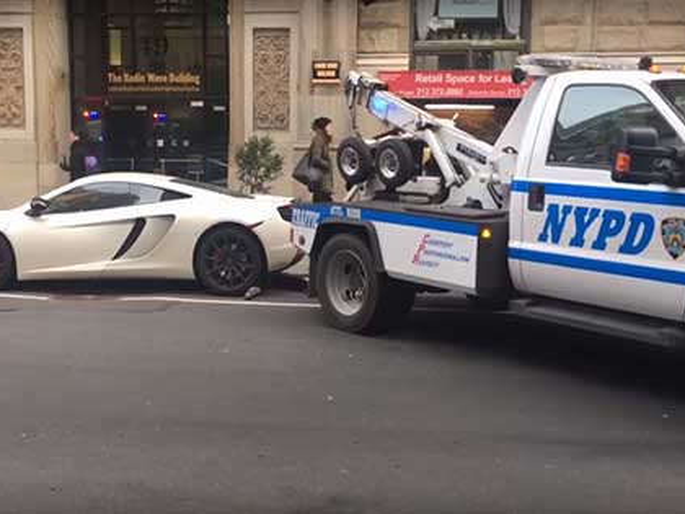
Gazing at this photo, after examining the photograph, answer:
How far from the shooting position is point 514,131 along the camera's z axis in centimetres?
785

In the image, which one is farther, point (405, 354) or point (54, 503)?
point (405, 354)

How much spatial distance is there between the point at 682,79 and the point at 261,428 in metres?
3.79

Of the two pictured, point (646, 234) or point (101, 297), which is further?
point (101, 297)

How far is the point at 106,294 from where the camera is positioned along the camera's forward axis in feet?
36.2

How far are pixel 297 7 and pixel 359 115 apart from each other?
219 cm

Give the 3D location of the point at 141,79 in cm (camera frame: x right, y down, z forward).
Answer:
(-371, -328, 1895)

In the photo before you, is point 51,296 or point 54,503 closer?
point 54,503

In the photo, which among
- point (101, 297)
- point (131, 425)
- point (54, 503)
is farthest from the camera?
point (101, 297)

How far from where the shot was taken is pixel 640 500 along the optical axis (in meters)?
5.04

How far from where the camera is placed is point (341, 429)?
238 inches

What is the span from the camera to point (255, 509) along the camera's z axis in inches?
191

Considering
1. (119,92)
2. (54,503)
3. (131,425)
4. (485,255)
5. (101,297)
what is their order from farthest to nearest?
(119,92), (101,297), (485,255), (131,425), (54,503)

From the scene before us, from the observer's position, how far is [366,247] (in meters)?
8.59

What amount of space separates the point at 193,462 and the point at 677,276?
3194mm

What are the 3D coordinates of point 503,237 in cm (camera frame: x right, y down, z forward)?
(115, -14, 748)

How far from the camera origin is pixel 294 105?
57.8ft

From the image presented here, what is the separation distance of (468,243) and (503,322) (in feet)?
7.17

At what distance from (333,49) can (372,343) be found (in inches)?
392

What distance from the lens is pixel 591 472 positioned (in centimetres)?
541

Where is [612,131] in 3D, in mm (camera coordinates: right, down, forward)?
(1815, -845, 7039)

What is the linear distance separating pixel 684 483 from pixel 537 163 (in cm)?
274

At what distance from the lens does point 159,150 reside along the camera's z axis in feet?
62.7
